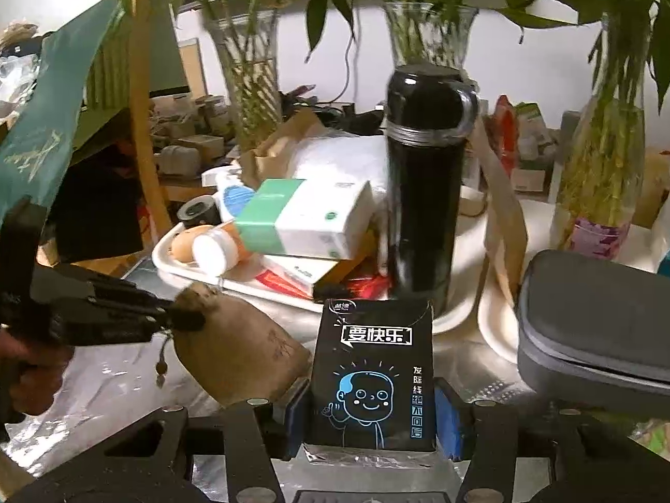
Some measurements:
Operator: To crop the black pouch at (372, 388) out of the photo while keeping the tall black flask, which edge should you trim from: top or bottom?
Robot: bottom
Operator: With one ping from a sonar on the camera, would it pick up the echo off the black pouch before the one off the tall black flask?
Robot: yes
